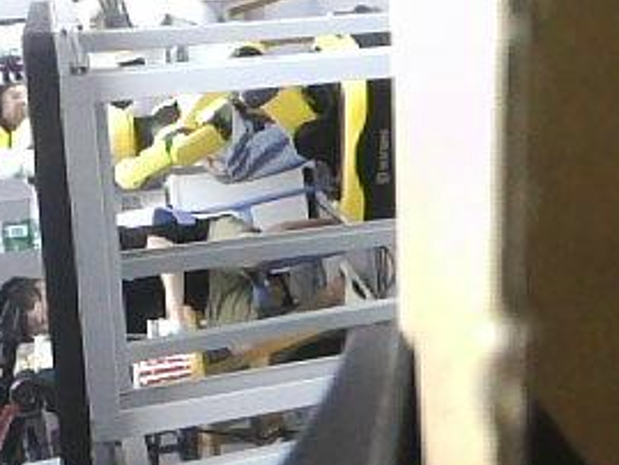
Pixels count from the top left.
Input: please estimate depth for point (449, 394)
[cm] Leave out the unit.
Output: 9.9
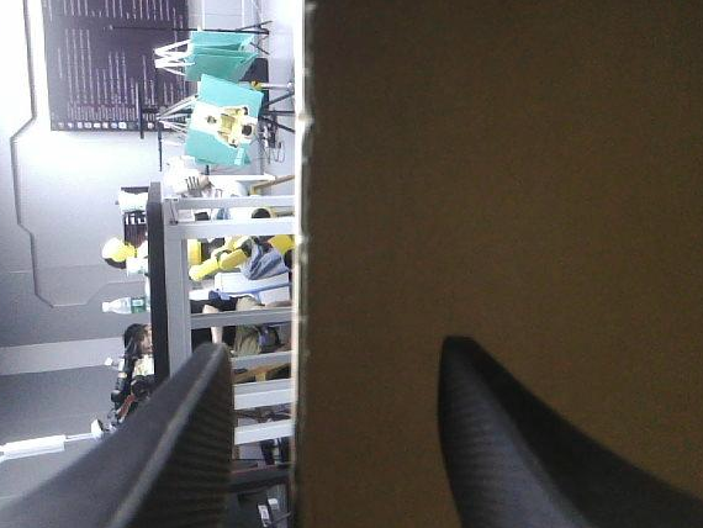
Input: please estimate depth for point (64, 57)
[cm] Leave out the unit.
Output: 522.3
